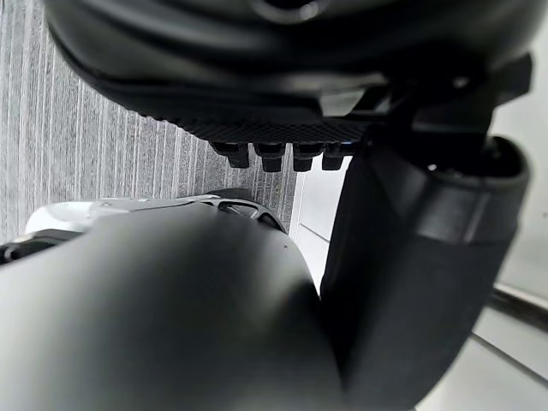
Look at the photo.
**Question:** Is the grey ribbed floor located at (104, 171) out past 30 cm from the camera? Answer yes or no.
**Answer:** Yes

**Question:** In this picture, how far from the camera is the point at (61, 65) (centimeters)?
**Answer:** 51.8 cm

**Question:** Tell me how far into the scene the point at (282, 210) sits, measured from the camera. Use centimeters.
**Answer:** 62.8 cm

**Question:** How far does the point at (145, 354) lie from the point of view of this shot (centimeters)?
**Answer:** 4.7 cm

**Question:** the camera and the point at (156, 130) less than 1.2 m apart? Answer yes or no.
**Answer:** Yes

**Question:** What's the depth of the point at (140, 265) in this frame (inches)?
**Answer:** 2.5 in

